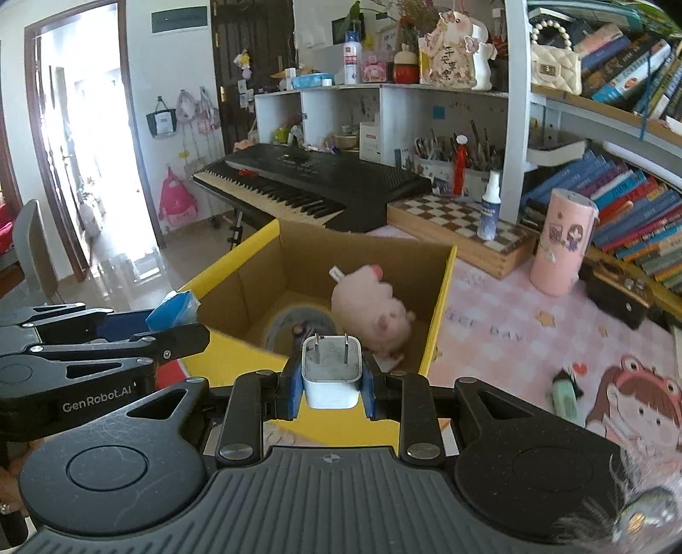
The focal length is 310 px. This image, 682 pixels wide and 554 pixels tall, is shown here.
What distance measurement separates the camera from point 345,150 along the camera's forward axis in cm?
107.4

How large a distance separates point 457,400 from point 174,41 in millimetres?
2758

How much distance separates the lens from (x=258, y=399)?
0.08 meters

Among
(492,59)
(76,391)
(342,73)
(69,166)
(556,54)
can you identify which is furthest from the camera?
(69,166)

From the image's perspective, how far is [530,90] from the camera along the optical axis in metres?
0.42

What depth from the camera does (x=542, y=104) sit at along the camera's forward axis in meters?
0.47

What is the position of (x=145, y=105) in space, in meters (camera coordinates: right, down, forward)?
(-1.385, -1.334, 1.831)

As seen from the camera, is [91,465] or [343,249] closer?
[91,465]

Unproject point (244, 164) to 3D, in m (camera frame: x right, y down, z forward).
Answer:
(-0.313, -0.436, 1.090)

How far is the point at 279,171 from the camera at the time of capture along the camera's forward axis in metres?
0.95

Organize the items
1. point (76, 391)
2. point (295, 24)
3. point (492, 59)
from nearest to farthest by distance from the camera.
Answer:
point (76, 391) < point (492, 59) < point (295, 24)

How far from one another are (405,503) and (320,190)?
2.606ft

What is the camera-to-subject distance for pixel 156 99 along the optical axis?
1857 millimetres

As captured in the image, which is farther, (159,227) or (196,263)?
(159,227)

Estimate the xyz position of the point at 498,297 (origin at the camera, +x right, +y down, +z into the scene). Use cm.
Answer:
(26.2, 2.2, 44.2)

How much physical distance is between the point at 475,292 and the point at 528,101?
0.38 metres

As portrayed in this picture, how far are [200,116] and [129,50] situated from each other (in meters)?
0.86

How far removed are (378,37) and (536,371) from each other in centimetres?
113.2

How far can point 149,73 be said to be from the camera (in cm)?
171.9

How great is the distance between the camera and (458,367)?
0.34 metres

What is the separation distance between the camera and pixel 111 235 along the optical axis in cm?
270.9

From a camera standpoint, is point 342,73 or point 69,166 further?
point 69,166

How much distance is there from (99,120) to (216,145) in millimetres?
1086
